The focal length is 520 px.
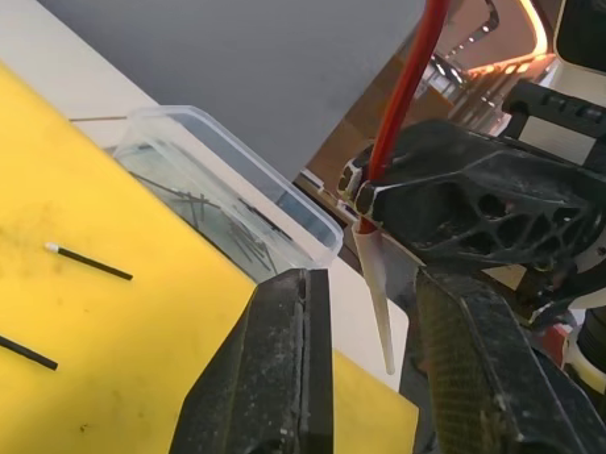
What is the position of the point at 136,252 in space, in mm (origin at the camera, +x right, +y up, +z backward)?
(-111, -18, -350)

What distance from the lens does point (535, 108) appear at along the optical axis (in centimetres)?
14.0

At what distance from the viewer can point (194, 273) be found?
0.377m

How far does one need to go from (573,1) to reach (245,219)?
38.3 cm

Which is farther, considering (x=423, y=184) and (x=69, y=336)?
(x=69, y=336)

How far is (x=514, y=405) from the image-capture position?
6.0 centimetres

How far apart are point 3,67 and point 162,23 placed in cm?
33.2

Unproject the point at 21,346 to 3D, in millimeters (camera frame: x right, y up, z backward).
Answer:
(-126, -54, -235)

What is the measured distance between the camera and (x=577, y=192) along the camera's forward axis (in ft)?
0.432

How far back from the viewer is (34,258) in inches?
11.32

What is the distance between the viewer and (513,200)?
4.36 inches

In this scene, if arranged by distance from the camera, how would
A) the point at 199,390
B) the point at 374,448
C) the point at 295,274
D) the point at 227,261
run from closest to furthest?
the point at 199,390
the point at 295,274
the point at 374,448
the point at 227,261

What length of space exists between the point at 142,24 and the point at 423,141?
714 millimetres

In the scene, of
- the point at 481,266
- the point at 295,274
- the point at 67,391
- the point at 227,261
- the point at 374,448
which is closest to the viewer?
the point at 295,274

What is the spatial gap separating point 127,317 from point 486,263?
230mm

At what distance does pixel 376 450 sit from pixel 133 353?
0.578ft

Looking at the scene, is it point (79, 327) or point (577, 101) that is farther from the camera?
point (79, 327)

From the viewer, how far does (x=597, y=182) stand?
0.425 feet

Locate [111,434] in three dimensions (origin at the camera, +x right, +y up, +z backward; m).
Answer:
(-0.086, -0.093, -0.232)

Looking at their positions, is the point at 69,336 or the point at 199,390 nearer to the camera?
the point at 199,390

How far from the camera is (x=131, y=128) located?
19.00 inches

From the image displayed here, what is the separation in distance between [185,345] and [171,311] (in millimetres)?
27

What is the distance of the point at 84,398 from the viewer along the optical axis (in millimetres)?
238
